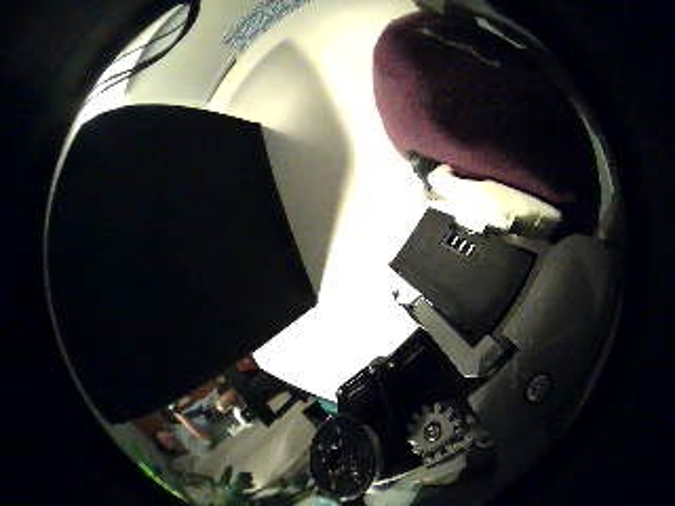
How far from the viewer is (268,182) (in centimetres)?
17.0

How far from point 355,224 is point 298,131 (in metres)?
0.12

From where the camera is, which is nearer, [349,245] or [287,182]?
[349,245]

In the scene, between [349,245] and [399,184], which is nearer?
[399,184]

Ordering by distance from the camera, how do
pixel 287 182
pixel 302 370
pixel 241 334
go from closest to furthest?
pixel 241 334 → pixel 287 182 → pixel 302 370

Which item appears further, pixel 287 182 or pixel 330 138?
pixel 287 182

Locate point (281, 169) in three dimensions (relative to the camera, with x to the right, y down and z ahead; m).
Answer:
(-0.062, -0.093, 0.171)

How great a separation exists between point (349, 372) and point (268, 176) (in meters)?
0.28

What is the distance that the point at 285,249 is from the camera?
6.61 inches

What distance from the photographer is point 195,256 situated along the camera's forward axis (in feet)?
0.30

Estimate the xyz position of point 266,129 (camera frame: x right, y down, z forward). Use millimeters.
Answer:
(-91, -160, 171)

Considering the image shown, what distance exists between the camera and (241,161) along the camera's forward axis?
14.3cm

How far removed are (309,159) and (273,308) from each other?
0.15 m

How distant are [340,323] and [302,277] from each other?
70 mm

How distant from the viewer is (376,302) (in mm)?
144

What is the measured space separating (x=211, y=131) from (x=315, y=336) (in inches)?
11.06

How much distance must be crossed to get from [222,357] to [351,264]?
13.4 cm

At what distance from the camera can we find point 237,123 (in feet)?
0.47

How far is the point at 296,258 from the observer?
0.579 ft

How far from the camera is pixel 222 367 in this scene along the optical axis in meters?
0.08

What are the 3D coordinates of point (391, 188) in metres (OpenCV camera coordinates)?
(0.045, -0.047, 0.116)

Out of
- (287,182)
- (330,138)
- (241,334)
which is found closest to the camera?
(241,334)

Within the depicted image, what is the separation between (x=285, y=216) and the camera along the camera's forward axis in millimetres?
180
